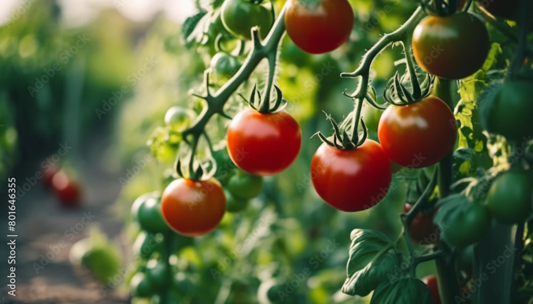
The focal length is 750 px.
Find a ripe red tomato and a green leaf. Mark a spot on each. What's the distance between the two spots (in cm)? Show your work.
Ripe red tomato: pixel (351, 175), depth ≈ 57.2 cm
Green leaf: pixel (368, 262), depth ≈ 62.0 cm
Offset in the image plane ≈ 7.6 cm
Depth offset = 62.0 − 57.2 = 4.8 cm
Straight-line distance = √(offset in the image plane² + depth offset²) = √(7.6² + 4.8²) = 9.0 cm
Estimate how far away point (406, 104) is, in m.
0.558
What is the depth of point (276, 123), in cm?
62.6
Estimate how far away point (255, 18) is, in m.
0.663
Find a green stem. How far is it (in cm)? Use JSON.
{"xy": [235, 81], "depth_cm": 64.9}
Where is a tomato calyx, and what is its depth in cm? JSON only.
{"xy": [266, 101], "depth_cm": 62.7}
